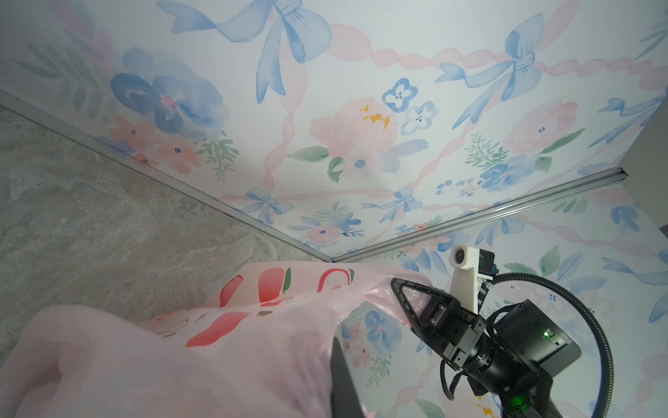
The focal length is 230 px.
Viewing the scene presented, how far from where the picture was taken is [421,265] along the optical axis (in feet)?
2.875

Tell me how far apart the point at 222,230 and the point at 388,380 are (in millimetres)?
720

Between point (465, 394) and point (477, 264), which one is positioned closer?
point (477, 264)

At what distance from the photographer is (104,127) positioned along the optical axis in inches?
15.17

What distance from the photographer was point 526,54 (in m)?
0.385

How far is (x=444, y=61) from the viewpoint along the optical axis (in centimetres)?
37.6

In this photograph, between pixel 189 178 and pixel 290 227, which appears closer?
pixel 189 178

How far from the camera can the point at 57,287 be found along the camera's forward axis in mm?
299

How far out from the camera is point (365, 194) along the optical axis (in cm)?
66.1

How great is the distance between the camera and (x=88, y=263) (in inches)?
13.03

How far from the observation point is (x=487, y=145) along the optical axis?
55.4 centimetres

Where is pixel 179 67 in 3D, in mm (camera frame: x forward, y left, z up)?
(329, 211, 195)

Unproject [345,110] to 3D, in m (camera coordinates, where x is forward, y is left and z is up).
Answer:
(0.428, -0.030, 0.178)

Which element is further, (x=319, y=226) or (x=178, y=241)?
(x=319, y=226)

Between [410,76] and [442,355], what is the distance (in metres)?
0.389

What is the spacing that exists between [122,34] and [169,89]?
0.071m

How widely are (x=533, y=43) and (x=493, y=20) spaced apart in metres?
0.093

